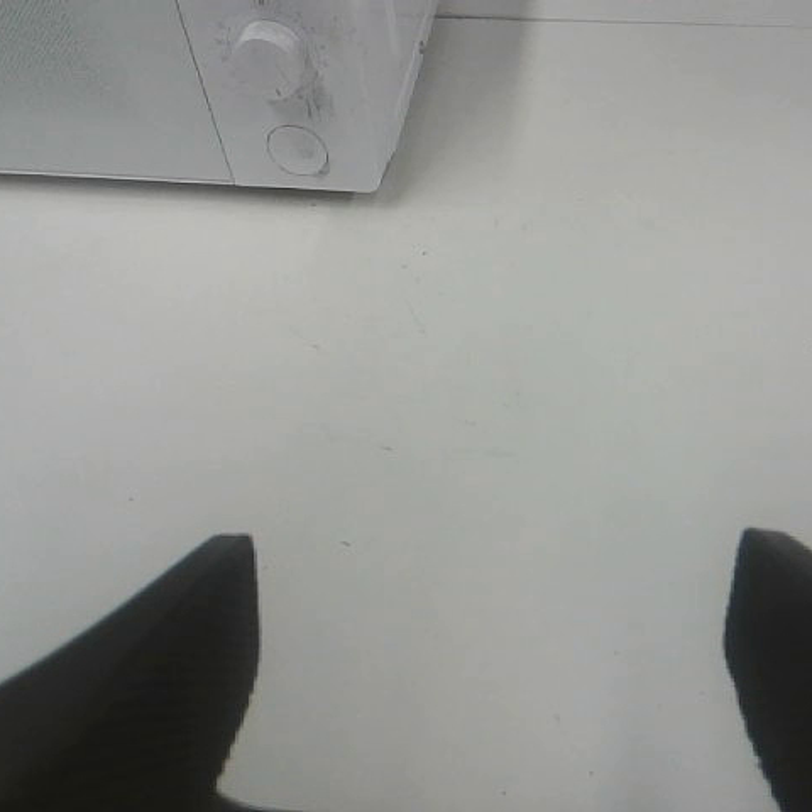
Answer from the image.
- To pick up the round button at (x=295, y=148), how wide is it across?
[A] 2.3 cm [B] 3.5 cm
- B
- What distance separates the microwave at (x=197, y=92) from the round button at (x=295, y=148)?
[A] 3.3 cm [B] 6.0 cm
- B
